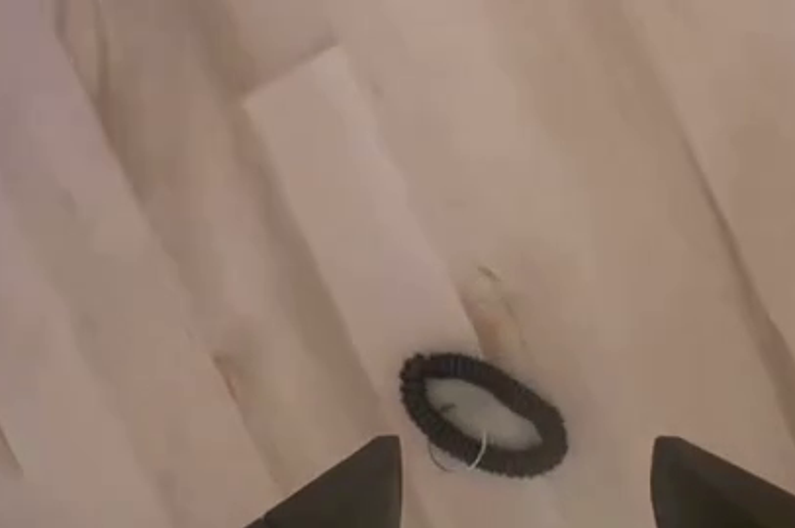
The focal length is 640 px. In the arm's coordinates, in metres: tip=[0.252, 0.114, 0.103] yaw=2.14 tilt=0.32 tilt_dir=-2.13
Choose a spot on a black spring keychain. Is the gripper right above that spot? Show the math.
Black spring keychain: pixel (510, 462)
Where the gripper would land: (549, 382)
Error right in the picture ≈ -0.014 m
Error up in the picture ≈ -0.031 m
Picture right, in the arm's axes = (cos(yaw), sin(yaw)) = (cos(2.14), sin(2.14)) = (-0.539, 0.842)
Picture up, in the arm's axes = (-sin(yaw), cos(yaw)) = (-0.842, -0.539)
Move = error right × picture right + error up × picture up = -0.014 × (-0.539, 0.842) + (-0.031) × (-0.842, -0.539) = (0.034, 0.005) m
New position = tip + move = (0.252, 0.114) + (0.034, 0.005) = (0.286, 0.119) m
Distance to move = √(0.034² + 0.005²) = 0.034 m
Lined up (within 0.02 m)? 0.034 ≥ 0.02, so no
